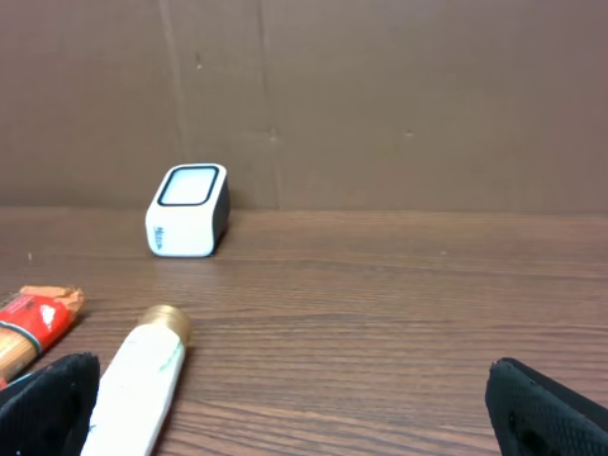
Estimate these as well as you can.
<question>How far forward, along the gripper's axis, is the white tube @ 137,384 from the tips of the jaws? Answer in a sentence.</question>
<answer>In the pointing direction, the distance still to close between the jaws and the white tube @ 137,384 is 15.0cm.</answer>
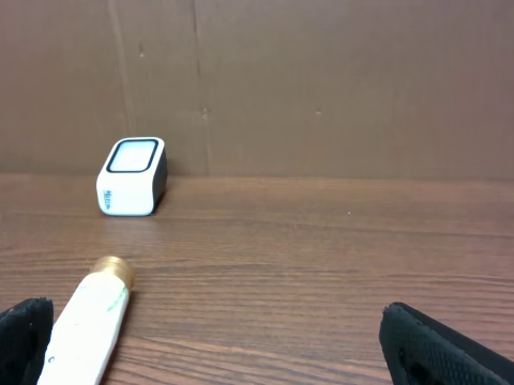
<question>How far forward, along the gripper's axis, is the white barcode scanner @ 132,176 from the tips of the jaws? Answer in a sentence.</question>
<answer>In the pointing direction, the distance still to close between the jaws and the white barcode scanner @ 132,176 is 41.2cm.</answer>
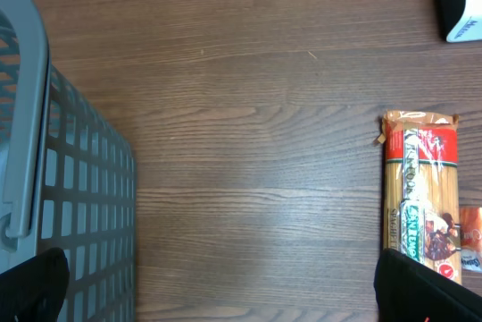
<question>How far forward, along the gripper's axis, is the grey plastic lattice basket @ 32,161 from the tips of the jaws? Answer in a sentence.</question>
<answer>In the pointing direction, the distance still to close between the jaws and the grey plastic lattice basket @ 32,161 is 7.2cm.</answer>
